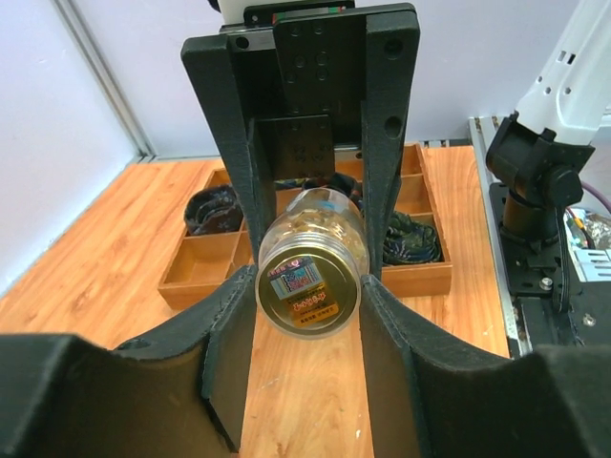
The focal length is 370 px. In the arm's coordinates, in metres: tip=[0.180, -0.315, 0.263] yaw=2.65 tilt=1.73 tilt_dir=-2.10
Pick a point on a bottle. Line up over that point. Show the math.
Bottle: pixel (312, 253)
Where the gripper would land: (309, 278)
Gap right in the picture ~ 0.005 m
Gap up in the picture ~ -0.004 m
Picture right, in the arm's axes = (cos(yaw), sin(yaw)) = (cos(2.65), sin(2.65)) = (-0.882, 0.472)
Picture up, in the arm's axes = (-sin(yaw), cos(yaw)) = (-0.472, -0.882)
Move = gap right * picture right + gap up * picture up = 0.005 * (-0.882, 0.472) + (-0.004) * (-0.472, -0.882) = (-0.003, 0.006) m
Target = tip + move = (0.180, -0.315) + (-0.003, 0.006) = (0.177, -0.309) m
Distance to move = sqrt((-0.003)**2 + 0.006**2) = 0.007 m
Lined up to begin with (within 0.02 m)? 0.007 < 0.02, so yes
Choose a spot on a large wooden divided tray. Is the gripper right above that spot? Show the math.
Large wooden divided tray: pixel (204, 260)
Where the gripper would land: (309, 278)
Gap right in the picture ~ -0.210 m
Gap up in the picture ~ 0.277 m
Picture right, in the arm's axes = (cos(yaw), sin(yaw)) = (cos(2.65), sin(2.65)) = (-0.882, 0.472)
Picture up, in the arm's axes = (-sin(yaw), cos(yaw)) = (-0.472, -0.882)
Move = gap right * picture right + gap up * picture up = -0.210 * (-0.882, 0.472) + 0.277 * (-0.472, -0.882) = (0.054, -0.343) m
Target = tip + move = (0.180, -0.315) + (0.054, -0.343) = (0.234, -0.658) m
Distance to move = sqrt(0.054**2 + (-0.343)**2) = 0.347 m
Lined up (within 0.02 m)? 0.347 >= 0.02, so no
